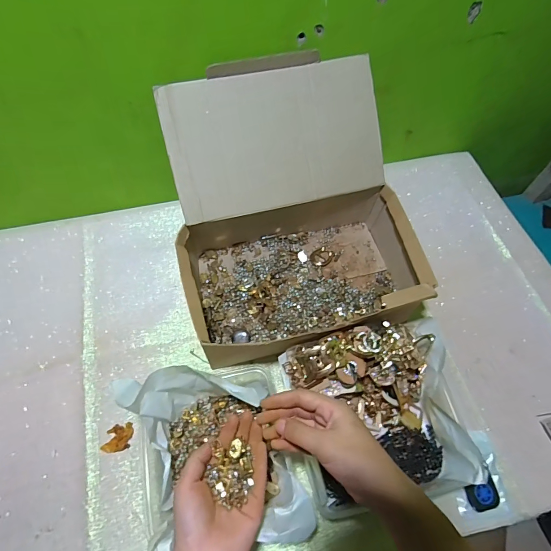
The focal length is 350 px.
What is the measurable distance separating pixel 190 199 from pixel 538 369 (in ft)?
1.842

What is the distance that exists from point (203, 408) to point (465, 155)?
2.230 ft

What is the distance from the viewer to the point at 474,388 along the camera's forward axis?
51.4 centimetres

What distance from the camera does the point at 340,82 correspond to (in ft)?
1.690

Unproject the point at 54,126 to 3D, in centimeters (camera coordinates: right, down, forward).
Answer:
(-31.8, -21.4, 50.9)

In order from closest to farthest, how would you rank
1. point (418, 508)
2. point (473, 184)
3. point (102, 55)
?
point (418, 508) → point (102, 55) → point (473, 184)

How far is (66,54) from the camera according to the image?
44.6 centimetres

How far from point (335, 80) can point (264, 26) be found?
0.121 meters

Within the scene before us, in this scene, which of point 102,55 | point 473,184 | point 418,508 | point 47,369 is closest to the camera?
point 418,508

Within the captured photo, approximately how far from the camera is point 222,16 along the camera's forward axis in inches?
18.68

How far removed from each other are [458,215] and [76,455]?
2.333 feet

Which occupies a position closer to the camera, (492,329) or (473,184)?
(492,329)

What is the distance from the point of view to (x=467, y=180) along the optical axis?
686mm

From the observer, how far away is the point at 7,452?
0.457 m

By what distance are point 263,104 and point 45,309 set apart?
1.515ft

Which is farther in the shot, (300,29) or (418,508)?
(300,29)

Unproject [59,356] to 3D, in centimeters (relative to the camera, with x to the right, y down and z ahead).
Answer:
(-31.9, 12.0, 52.4)

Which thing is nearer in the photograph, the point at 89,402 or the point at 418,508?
the point at 418,508

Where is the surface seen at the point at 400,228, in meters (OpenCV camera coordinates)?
(0.186, -0.071, 0.530)

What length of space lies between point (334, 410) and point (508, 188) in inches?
32.89

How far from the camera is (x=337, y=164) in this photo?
21.08 inches

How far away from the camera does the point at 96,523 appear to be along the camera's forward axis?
1.389 ft

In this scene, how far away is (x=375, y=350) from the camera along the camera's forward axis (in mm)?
441
